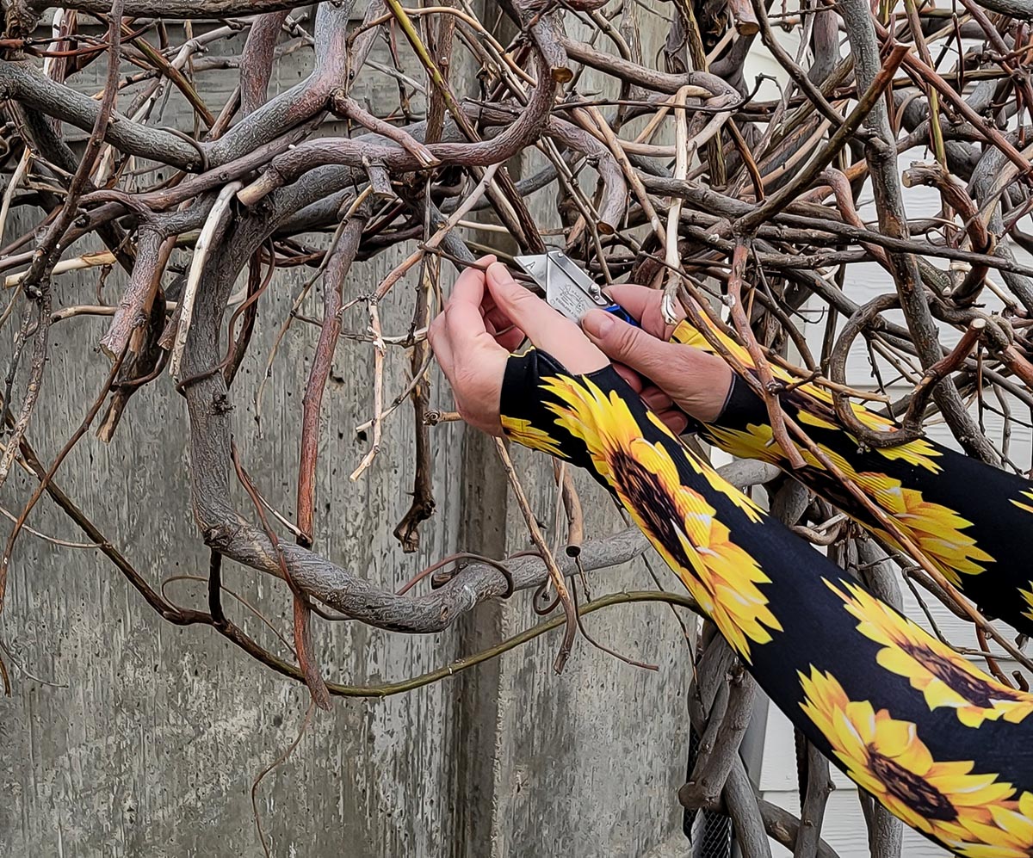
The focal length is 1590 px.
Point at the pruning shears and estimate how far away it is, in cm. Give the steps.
Position in the image: (569, 286)
Opposite edges: (516, 256), (637, 326)
Span in the image = sqrt((637 - 516)^2 + (326 - 256)^2) = 140 px
True span ≈ 10.5 cm
Depth = focal length * true span / span in the image = 1590 * 10.5 / 140 = 119.2 cm
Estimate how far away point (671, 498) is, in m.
1.020
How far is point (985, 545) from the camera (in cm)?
112.4
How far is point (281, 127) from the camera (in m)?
1.030
